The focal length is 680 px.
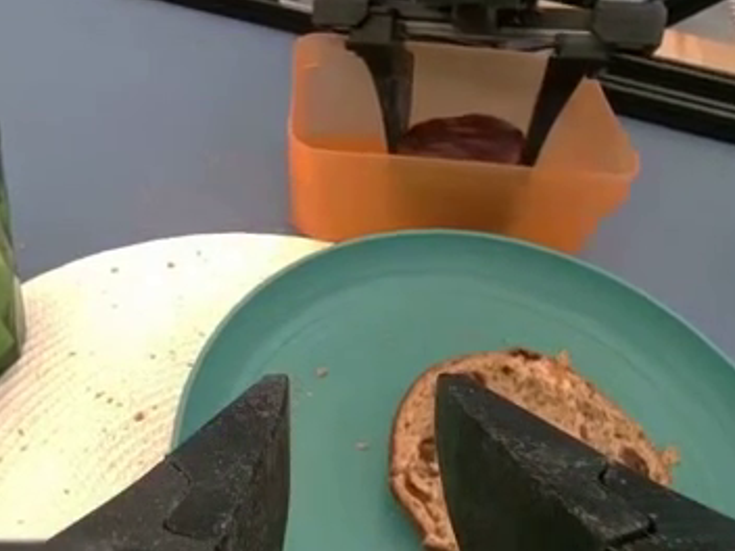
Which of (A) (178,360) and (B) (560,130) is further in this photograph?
(B) (560,130)

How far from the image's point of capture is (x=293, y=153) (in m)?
0.350

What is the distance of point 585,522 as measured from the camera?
0.208ft

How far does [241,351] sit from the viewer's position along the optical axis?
29.9 cm

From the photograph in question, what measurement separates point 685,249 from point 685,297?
0.146 ft

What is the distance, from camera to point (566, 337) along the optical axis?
1.119 ft

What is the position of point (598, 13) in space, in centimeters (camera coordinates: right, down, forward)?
(11.4, -13.1, 35.3)

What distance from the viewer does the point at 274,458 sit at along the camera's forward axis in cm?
8.6

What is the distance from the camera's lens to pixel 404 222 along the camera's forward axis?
372 mm

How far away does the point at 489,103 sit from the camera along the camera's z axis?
1.328ft

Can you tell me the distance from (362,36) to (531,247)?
14.0cm

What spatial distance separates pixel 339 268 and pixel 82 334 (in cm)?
12.9

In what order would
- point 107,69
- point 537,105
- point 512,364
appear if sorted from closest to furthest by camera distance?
point 512,364 < point 537,105 < point 107,69

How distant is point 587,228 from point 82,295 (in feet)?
0.882

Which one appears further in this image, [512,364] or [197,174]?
[197,174]

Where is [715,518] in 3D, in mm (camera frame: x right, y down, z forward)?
(33, 23, 66)

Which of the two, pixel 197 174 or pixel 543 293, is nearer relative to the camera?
pixel 543 293

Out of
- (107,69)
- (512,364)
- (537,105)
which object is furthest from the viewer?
(107,69)

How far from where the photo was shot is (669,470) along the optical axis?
288 mm

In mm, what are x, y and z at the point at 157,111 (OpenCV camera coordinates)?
(-145, -113, 458)

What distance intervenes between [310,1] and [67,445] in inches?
15.82

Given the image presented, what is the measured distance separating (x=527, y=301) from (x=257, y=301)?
5.39 inches

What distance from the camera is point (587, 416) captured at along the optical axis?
0.295 meters
